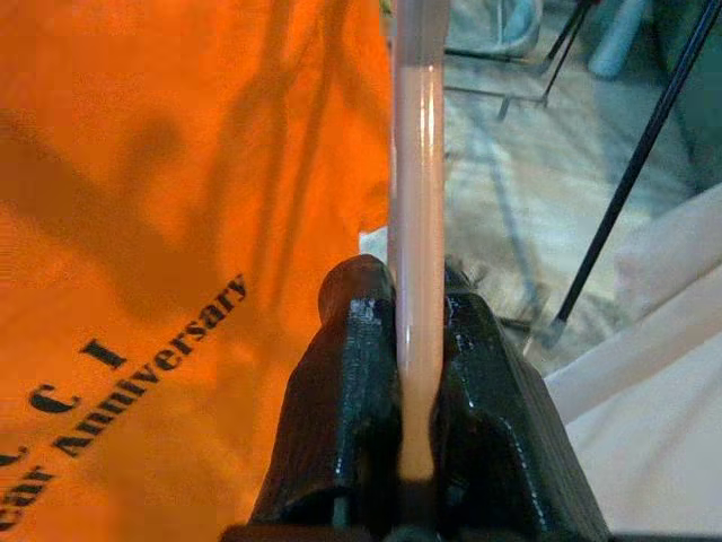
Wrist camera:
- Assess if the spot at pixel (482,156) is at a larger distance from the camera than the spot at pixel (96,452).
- Yep
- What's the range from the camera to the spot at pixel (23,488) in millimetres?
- Roughly 235 millimetres
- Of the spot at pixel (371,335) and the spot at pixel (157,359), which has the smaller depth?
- The spot at pixel (371,335)
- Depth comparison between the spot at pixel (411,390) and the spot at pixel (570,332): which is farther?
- The spot at pixel (570,332)
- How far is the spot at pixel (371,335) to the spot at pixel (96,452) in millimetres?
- Roughly 293 millimetres
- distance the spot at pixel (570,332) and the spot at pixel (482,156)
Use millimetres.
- Roughly 445 millimetres
